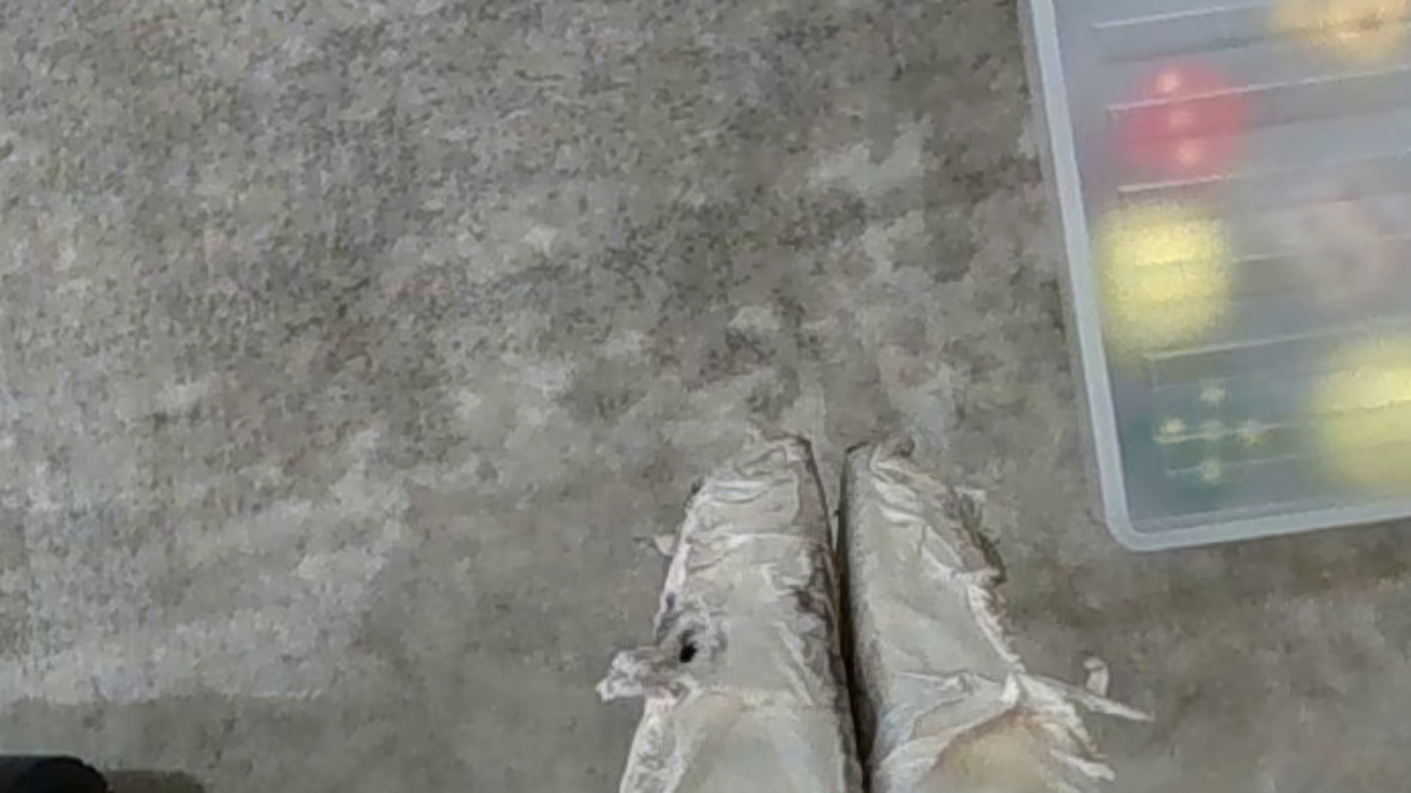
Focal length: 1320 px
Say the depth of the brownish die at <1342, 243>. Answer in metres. roughly 0.529 m
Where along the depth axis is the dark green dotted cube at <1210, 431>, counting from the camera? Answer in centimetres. roughly 53.1 cm
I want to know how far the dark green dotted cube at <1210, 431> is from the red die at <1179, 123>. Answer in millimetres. roughly 125 mm
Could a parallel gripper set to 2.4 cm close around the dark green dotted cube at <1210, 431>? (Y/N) N
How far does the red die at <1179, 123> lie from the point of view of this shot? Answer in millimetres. roughly 532 mm
